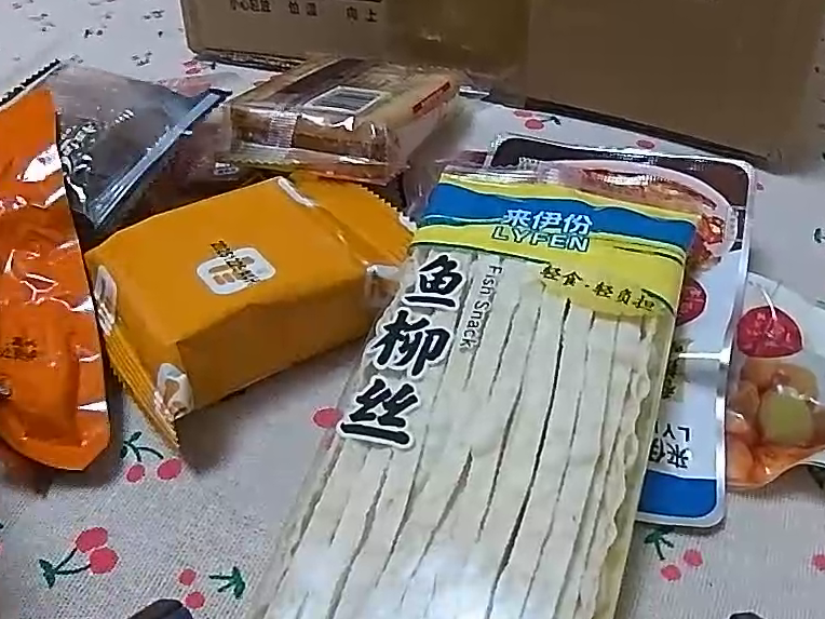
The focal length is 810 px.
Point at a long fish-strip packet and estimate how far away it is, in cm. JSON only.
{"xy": [429, 617], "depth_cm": 13.9}
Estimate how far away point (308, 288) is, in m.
0.18
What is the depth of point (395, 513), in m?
0.15
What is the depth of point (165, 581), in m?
0.16
